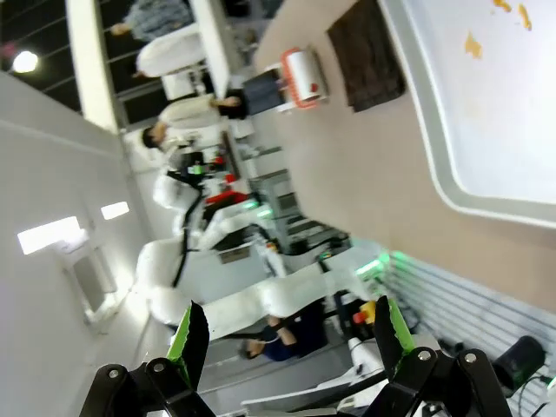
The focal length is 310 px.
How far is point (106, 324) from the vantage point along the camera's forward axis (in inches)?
109.25

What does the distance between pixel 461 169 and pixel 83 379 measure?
8.874 feet

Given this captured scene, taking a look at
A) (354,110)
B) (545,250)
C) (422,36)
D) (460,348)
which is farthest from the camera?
(460,348)

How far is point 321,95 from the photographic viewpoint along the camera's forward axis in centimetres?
63.6

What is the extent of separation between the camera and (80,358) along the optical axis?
202.2 cm

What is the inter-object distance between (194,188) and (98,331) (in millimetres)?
2407

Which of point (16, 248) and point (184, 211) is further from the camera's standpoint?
point (16, 248)

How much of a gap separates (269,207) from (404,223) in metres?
1.922

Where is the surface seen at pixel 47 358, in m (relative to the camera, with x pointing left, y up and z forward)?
(1.577, -0.980, 1.597)

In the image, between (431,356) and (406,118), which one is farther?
(406,118)

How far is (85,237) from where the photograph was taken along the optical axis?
3052 millimetres

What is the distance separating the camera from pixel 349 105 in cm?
54.5

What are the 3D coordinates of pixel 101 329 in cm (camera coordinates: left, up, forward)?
(171.2, -111.1, 261.1)

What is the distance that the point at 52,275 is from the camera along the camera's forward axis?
6.925 feet

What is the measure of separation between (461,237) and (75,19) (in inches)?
267.96

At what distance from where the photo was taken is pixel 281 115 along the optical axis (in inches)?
39.64

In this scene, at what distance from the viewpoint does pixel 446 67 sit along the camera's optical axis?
0.310 metres

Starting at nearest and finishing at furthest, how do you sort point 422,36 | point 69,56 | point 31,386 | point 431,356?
point 431,356 → point 422,36 → point 31,386 → point 69,56

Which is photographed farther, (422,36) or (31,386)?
(31,386)

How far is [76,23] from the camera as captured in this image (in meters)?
4.337

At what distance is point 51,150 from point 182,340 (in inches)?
140.82

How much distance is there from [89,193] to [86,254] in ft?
3.199

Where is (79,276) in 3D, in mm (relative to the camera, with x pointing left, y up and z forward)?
(1898, -588, 2590)
